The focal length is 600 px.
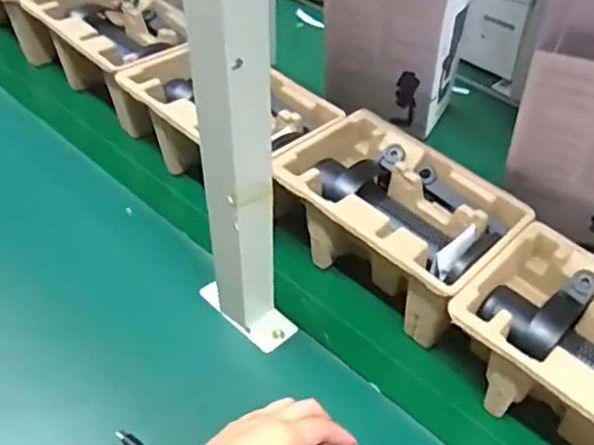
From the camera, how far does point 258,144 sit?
0.449m

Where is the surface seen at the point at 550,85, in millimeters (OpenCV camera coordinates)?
(236, -128, 538)

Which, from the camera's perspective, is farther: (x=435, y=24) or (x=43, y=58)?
(x=43, y=58)

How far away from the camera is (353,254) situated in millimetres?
637

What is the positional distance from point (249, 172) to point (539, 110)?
0.292 m

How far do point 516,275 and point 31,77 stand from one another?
0.721 metres

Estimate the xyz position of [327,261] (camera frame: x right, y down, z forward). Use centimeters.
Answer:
(3.3, 4.1, 63.5)

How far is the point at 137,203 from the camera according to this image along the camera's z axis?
2.285 ft

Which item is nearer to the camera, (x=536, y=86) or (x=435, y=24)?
(x=536, y=86)

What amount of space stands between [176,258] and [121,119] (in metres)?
0.214

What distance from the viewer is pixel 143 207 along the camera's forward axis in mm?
691

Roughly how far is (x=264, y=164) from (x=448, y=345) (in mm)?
261

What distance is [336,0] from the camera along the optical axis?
725mm

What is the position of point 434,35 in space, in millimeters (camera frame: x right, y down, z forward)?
(166, -227, 716)

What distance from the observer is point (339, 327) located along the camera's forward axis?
1.921ft

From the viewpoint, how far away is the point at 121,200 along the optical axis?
0.708 metres

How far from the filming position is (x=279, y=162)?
59.4cm

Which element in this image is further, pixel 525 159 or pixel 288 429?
pixel 525 159

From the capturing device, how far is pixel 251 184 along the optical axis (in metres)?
0.469

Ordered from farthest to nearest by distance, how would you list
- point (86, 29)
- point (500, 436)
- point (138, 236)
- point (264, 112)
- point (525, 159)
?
point (86, 29) > point (138, 236) > point (525, 159) > point (500, 436) > point (264, 112)

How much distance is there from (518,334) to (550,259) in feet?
0.317

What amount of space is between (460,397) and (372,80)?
1.374 ft

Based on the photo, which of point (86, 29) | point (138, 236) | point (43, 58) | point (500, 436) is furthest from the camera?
point (43, 58)
